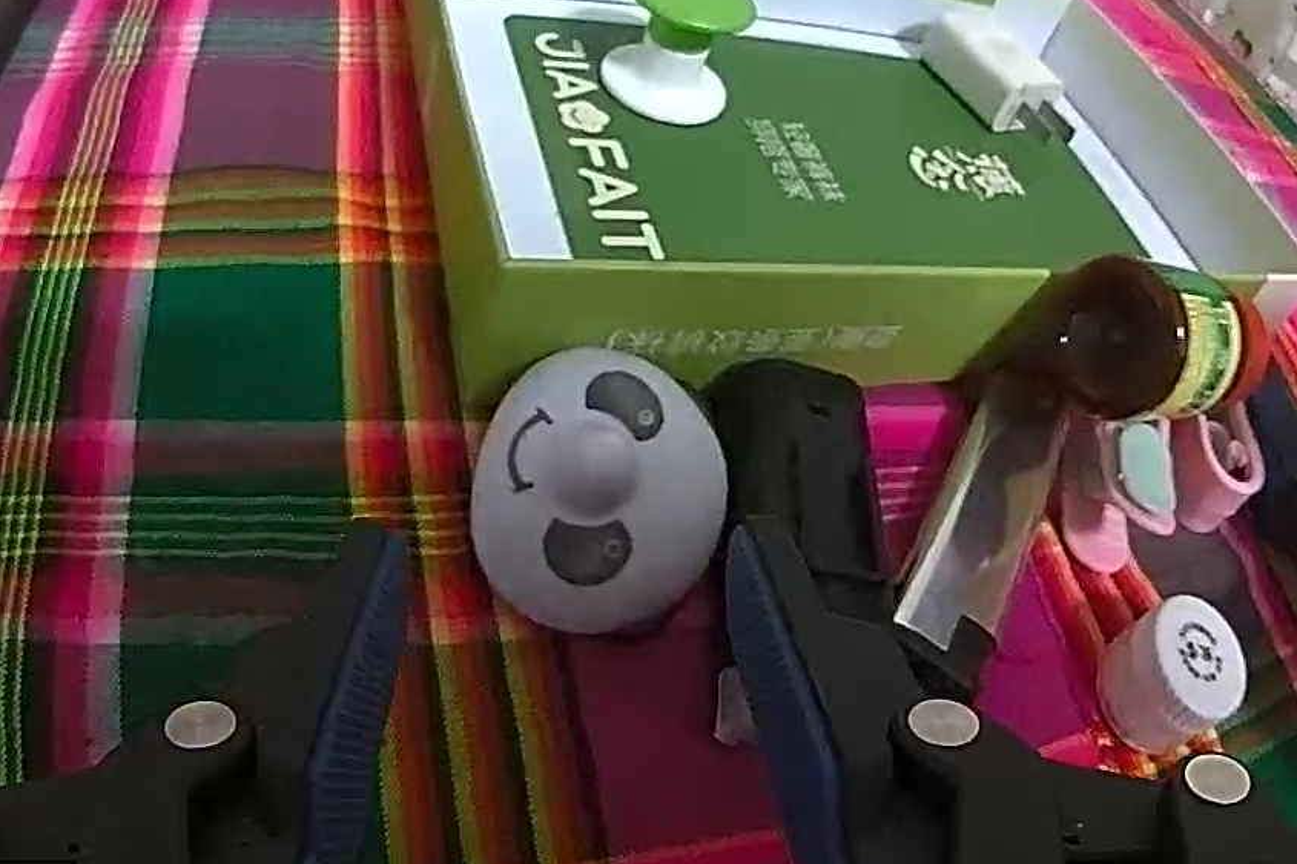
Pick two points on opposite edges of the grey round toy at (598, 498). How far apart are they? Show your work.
Real size ≈ 4.4 cm
Edges: (572, 630), (627, 355)
Size in the image = √((627 − 572)² + (630 − 355)²) = 280 px
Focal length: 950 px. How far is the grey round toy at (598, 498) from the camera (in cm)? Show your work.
Distance = focal length × real size ÷ size in the image = 950 × 4.4 ÷ 280 = 14.9 cm
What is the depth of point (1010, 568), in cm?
15.3
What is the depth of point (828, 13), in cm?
28.6
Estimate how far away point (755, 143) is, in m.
0.235
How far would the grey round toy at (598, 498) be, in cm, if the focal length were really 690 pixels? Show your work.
Distance = focal length × real size ÷ size in the image = 690 × 4.4 ÷ 280 = 10.8 cm
